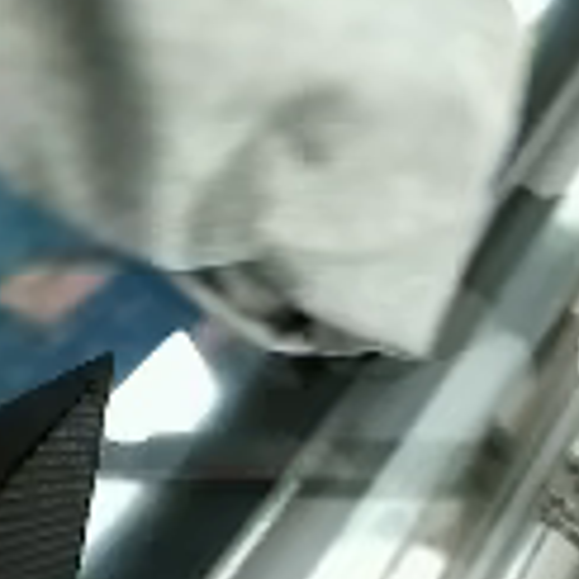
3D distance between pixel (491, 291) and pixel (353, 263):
12 centimeters
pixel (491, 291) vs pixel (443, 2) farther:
Pixel (491, 291)
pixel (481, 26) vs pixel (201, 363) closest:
Pixel (201, 363)
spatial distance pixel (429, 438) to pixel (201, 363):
13 centimeters
